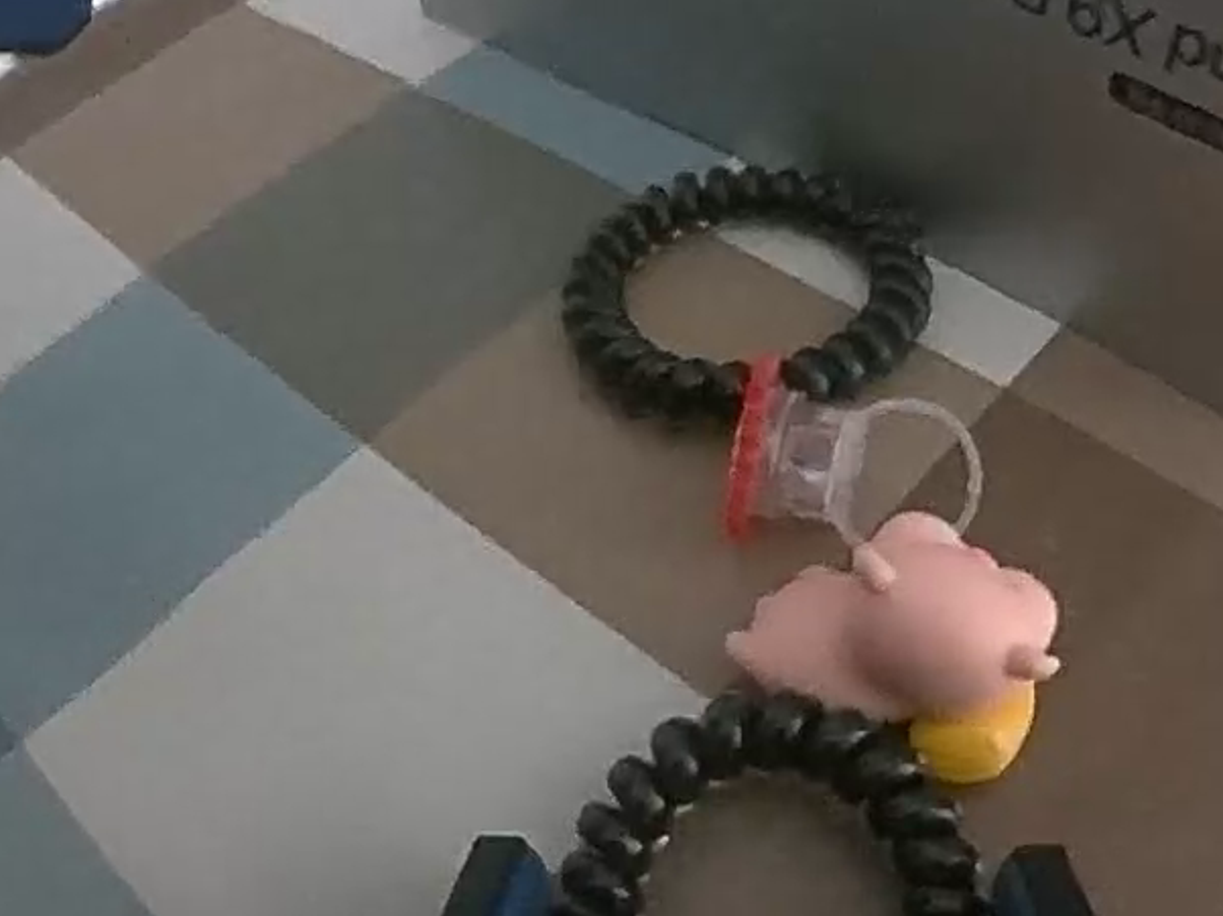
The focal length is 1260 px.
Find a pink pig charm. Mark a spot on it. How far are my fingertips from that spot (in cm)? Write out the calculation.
Where the fingertips would meet: pixel (785, 898), depth ≈ 12.9 cm
Pink pig charm: pixel (913, 630), depth ≈ 12.6 cm
Forward = object depth - fingertip depth = 12.6 - 12.9 = -0.3 cm
Right of the fingertips ≈ 1.3 cm
Down from the fingertips ≈ -2.9 cm
Distance = √(forward² + right² + down²) = √((-0.3)² + 1.3² + (-2.9)²) = 3.2 cm
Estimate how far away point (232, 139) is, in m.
0.209
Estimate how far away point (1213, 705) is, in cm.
14.1
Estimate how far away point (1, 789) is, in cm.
13.4
